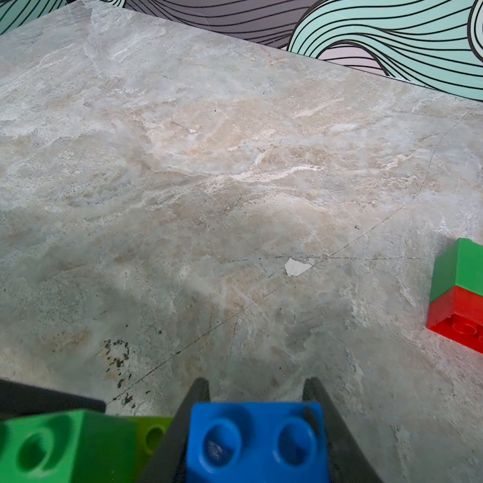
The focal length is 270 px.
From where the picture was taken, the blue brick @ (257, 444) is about 6 cm away.
